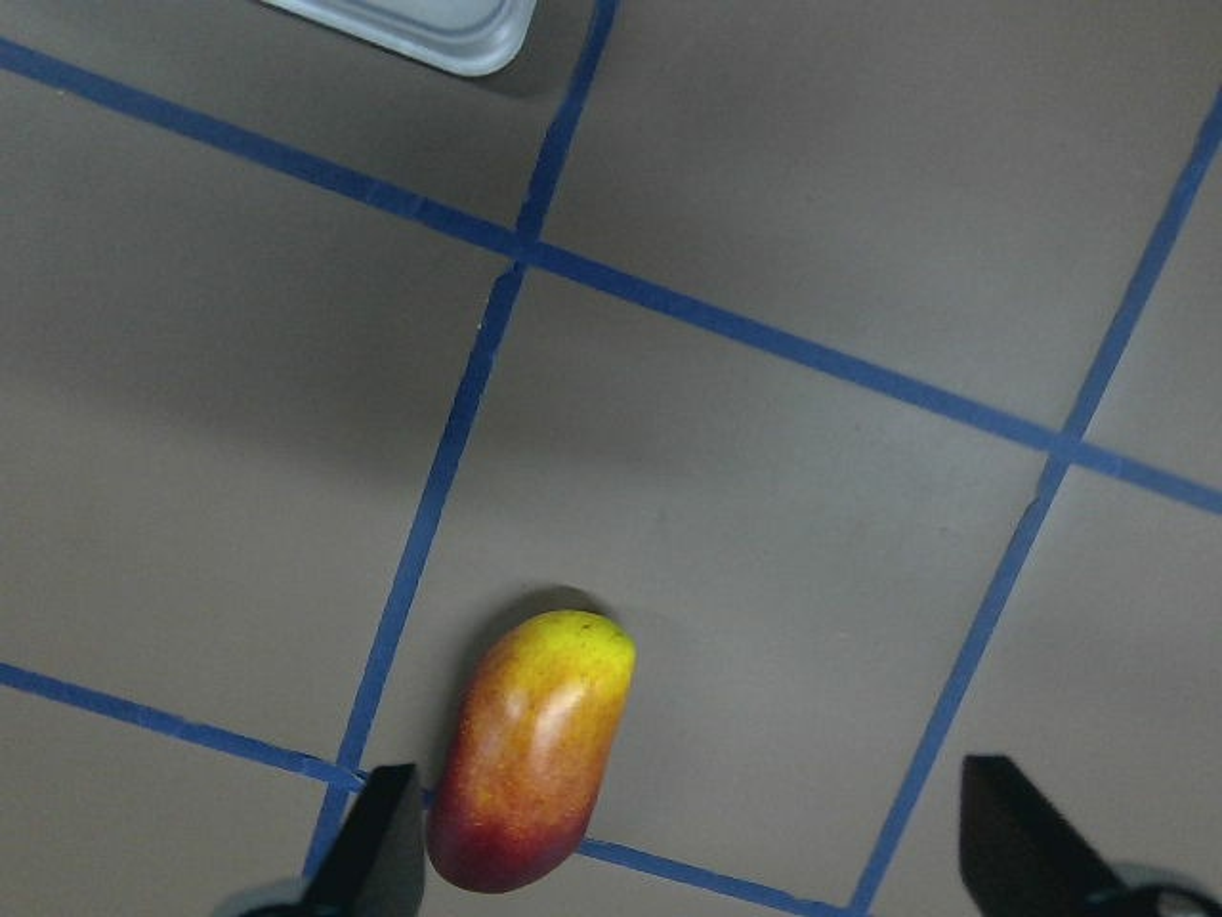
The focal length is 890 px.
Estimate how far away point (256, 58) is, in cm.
31.9
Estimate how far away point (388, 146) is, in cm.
32.7
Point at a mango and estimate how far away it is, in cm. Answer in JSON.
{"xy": [545, 698], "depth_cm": 32.1}
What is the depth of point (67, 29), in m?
0.32
